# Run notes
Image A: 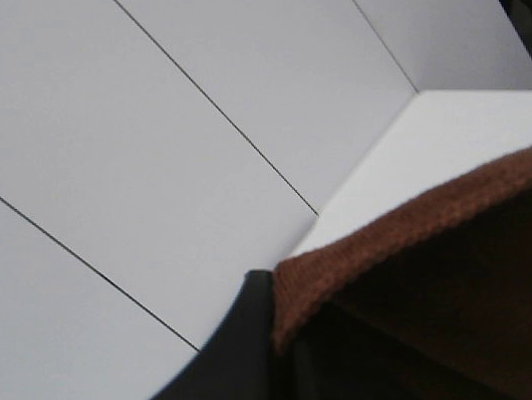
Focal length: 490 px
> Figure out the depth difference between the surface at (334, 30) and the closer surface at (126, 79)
183 millimetres
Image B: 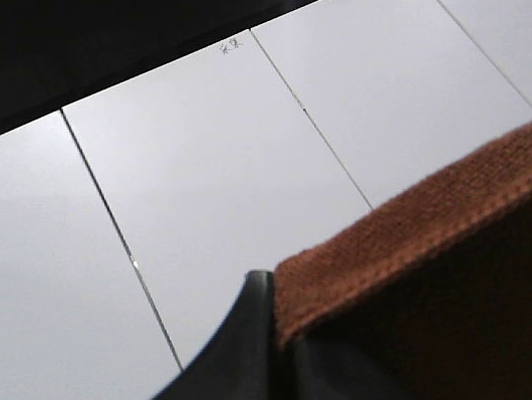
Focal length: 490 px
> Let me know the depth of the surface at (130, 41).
1571 millimetres
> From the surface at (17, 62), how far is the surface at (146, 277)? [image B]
1124 millimetres
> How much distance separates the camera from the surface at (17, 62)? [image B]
1512 millimetres
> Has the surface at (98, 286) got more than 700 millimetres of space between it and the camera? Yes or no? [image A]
yes
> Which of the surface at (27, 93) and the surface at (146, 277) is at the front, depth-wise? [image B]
the surface at (146, 277)
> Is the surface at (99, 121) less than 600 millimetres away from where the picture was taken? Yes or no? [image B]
no
